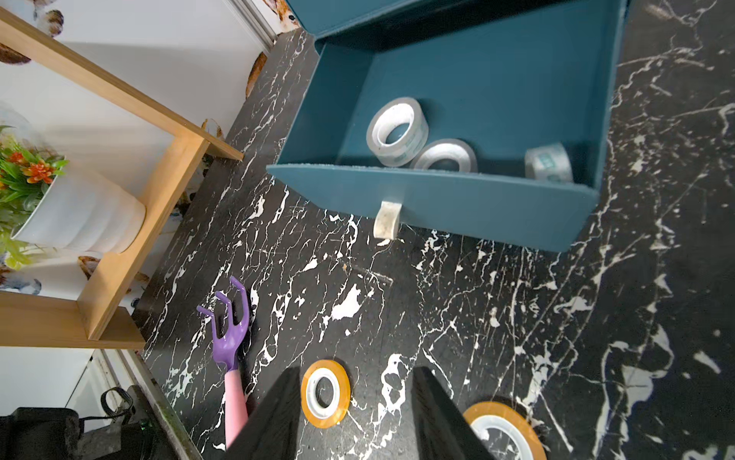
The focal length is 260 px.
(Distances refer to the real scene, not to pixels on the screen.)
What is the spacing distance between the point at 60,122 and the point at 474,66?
0.648 metres

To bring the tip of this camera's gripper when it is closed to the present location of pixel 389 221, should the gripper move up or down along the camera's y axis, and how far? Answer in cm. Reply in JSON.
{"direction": "up", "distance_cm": 5.7}

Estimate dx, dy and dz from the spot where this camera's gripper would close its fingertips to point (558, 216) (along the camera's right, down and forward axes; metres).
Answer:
(0.085, -0.057, 0.013)

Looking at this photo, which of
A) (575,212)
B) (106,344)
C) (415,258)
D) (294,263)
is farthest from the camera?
(106,344)

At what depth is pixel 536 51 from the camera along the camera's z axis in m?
0.177

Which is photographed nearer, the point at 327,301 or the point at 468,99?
the point at 468,99

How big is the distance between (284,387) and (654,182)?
10.81 inches

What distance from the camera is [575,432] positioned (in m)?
0.163

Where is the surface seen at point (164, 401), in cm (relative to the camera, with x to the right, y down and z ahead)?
(-28.5, 23.2, 38.0)

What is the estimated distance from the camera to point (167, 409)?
368mm

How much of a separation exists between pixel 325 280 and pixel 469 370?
168 millimetres

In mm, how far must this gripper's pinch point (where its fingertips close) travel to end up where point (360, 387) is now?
166

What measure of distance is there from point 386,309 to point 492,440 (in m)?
0.119

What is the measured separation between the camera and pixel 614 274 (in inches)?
7.10

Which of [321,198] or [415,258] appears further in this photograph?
[415,258]

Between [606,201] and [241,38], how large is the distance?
79.3cm

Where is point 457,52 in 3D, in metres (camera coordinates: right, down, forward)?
(0.082, -0.136, 0.207)

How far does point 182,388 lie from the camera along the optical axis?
361 mm

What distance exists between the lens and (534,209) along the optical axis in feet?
0.362

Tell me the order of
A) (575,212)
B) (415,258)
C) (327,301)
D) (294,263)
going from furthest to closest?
(294,263) > (327,301) > (415,258) > (575,212)

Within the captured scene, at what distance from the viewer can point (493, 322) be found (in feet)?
0.675

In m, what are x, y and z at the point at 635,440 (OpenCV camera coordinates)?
(0.164, 0.113, 0.150)

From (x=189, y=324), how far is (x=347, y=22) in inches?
17.17

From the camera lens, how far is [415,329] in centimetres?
23.4

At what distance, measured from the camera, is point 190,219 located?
1.734 feet

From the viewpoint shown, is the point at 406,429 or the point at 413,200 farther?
the point at 406,429

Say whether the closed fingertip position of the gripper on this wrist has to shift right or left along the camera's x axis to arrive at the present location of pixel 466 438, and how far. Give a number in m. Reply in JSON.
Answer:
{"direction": "right", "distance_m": 0.026}
